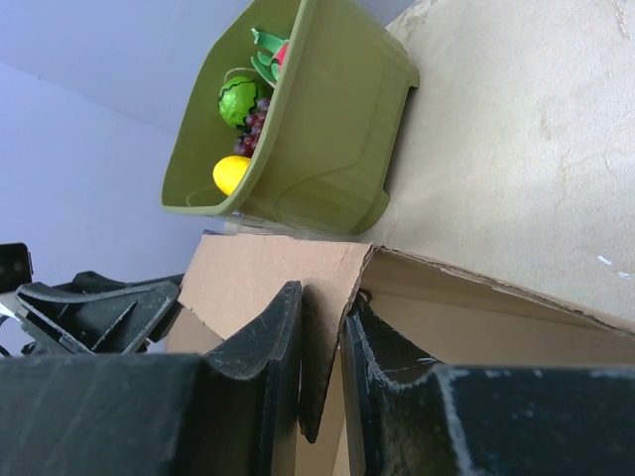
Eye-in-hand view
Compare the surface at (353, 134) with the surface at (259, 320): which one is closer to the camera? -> the surface at (259, 320)
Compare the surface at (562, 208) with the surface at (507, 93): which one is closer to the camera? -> the surface at (562, 208)
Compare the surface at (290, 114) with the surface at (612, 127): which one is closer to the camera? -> the surface at (612, 127)
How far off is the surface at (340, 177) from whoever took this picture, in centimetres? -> 37.8 cm
